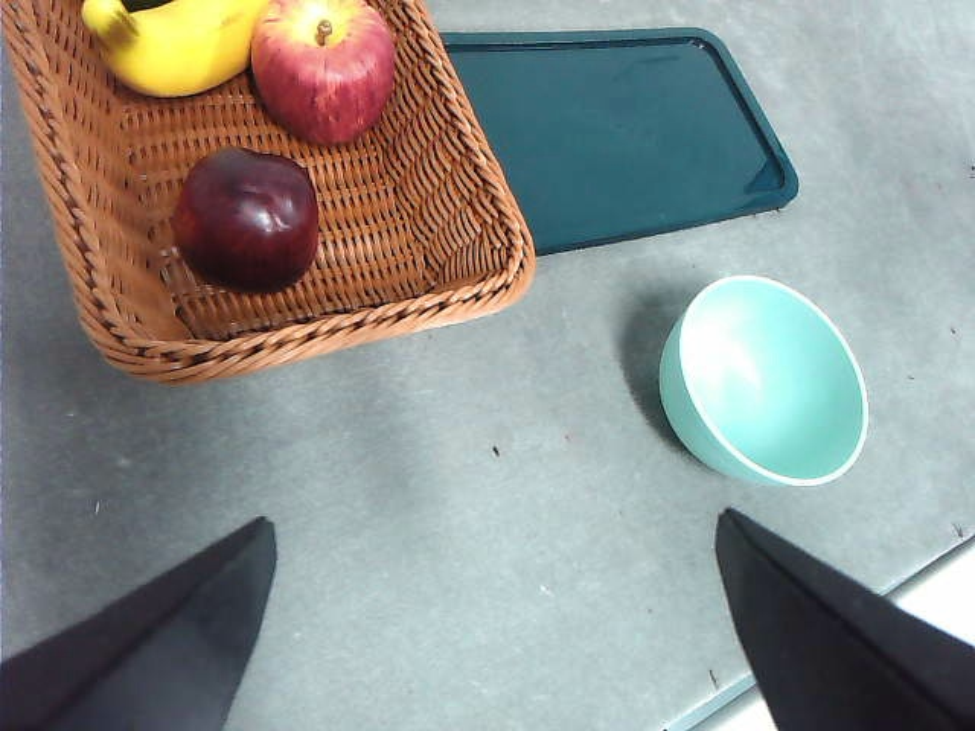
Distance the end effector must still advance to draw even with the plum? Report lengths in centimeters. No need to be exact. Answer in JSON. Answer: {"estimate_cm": 19}
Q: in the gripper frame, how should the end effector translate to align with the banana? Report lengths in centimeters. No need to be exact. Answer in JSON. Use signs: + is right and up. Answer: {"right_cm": -15, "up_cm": 10}
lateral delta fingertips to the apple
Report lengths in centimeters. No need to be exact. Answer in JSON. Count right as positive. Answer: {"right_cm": -8}
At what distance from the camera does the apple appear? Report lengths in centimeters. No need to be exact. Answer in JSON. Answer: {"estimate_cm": 33}
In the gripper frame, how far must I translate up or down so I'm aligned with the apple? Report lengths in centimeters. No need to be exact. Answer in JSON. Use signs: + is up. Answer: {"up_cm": 9}
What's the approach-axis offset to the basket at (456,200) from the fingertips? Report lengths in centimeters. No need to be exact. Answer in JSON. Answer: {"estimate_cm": 26}
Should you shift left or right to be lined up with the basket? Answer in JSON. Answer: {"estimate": "left"}
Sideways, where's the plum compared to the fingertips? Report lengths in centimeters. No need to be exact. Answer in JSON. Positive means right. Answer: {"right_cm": -11}
